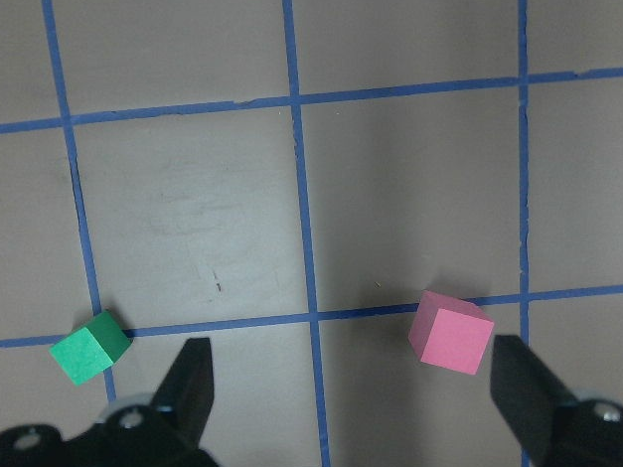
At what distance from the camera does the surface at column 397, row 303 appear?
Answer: 518 millimetres
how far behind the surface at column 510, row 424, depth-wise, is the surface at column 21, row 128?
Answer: 361 millimetres
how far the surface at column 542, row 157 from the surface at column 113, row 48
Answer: 465 millimetres
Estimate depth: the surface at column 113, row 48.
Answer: 477 millimetres
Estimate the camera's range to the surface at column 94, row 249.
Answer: 509 millimetres
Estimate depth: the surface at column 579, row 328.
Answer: 521 millimetres
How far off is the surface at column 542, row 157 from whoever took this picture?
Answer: 493 millimetres
